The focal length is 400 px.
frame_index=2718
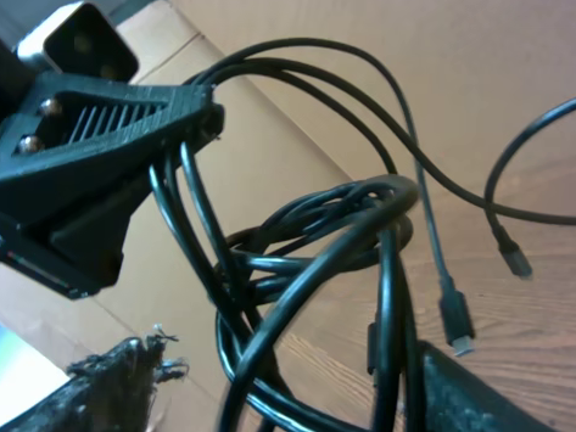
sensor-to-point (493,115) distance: 55cm
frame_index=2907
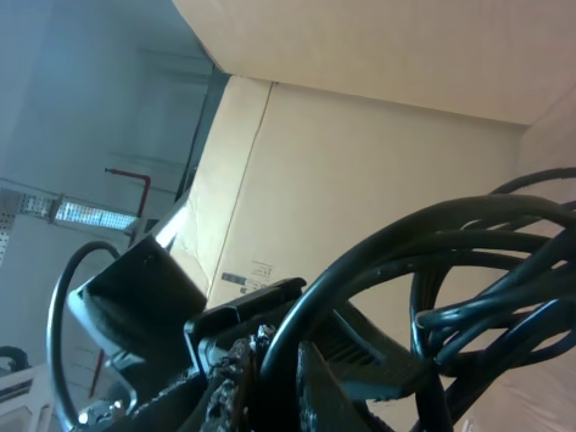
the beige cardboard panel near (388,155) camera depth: 100cm
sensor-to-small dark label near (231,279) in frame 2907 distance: 104cm
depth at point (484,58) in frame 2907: 68cm
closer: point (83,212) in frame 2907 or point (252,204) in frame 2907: Point (252,204) in frame 2907
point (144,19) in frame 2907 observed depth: 301cm
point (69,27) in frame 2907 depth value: 248cm
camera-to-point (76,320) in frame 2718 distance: 84cm
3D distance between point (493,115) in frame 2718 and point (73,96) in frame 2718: 55cm
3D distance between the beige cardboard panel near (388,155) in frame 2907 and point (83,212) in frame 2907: 243cm
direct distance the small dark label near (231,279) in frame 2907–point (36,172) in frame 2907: 204cm
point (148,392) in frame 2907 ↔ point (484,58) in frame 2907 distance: 73cm
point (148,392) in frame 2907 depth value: 24cm
